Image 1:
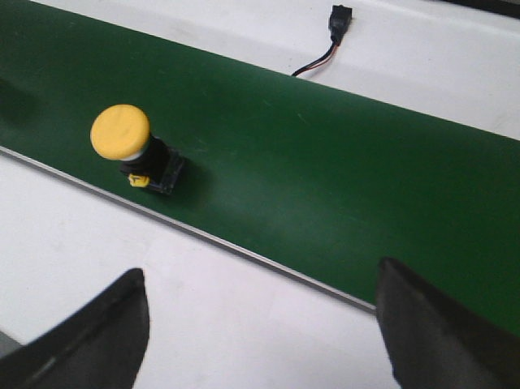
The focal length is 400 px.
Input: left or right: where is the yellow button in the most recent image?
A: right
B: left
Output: B: left
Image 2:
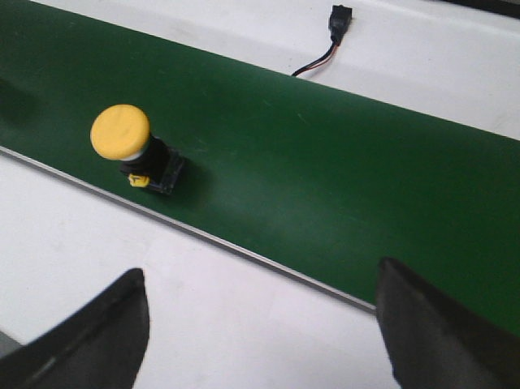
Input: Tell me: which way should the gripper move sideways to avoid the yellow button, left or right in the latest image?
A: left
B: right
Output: B: right
